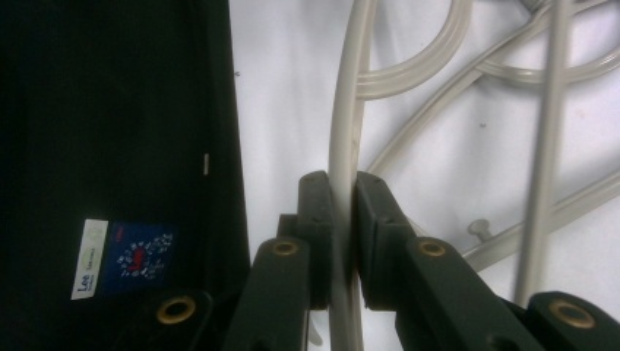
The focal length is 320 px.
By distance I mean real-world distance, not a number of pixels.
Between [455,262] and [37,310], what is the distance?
0.226m

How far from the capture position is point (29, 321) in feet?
0.587

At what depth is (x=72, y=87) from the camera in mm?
201

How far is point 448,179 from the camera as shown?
0.171 m

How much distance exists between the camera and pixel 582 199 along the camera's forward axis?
0.164 metres

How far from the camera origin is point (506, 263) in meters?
0.158

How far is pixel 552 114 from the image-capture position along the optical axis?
6.92 inches

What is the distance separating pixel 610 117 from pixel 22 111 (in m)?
0.334

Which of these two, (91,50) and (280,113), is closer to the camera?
(280,113)

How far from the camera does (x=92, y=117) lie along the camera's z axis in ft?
0.673

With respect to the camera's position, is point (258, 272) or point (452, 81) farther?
point (452, 81)

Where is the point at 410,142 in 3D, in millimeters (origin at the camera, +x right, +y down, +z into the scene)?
(56, -19, 176)

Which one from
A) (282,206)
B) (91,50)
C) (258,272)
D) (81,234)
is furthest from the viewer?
(91,50)

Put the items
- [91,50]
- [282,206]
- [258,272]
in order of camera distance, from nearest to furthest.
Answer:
[258,272], [282,206], [91,50]

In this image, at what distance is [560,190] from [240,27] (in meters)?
0.207

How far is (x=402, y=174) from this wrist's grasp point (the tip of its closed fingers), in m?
0.074

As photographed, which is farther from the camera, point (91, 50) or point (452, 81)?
point (91, 50)

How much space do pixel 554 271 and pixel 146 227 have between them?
9.52 inches

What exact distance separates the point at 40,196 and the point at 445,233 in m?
0.228

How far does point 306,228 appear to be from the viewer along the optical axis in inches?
3.03

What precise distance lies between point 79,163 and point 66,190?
0.72 inches

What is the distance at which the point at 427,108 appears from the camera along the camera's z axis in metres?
0.180

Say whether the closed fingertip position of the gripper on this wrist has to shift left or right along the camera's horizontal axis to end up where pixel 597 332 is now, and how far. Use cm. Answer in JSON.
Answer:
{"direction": "right", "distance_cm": 3.7}

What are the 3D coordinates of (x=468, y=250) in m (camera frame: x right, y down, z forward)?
(0.082, 0.038, 0.161)

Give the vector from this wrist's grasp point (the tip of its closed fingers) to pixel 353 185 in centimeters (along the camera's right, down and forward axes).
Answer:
(0.6, -0.5, -0.4)

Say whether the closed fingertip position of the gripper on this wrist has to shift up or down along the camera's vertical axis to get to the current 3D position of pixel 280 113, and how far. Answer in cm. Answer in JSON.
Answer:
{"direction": "up", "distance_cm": 4.5}

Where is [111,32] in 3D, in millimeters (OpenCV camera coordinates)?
(-142, -103, 226)
